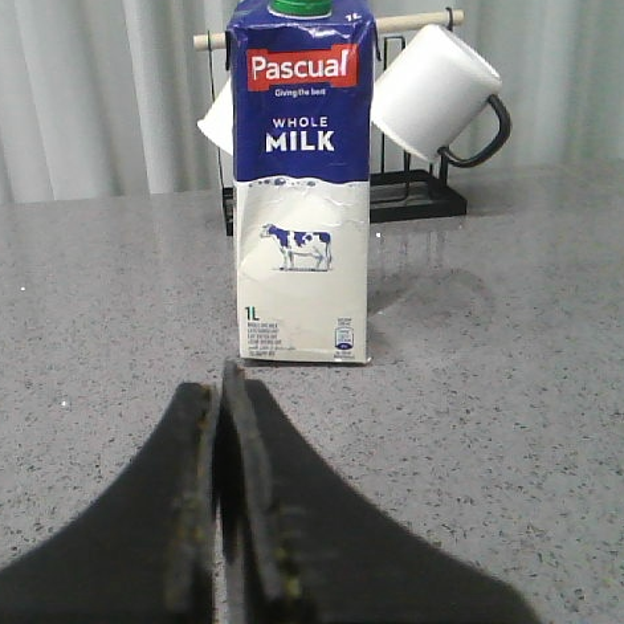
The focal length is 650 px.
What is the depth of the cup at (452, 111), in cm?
54.9
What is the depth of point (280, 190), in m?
0.345
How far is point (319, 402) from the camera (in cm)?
34.9
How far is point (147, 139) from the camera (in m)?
0.764
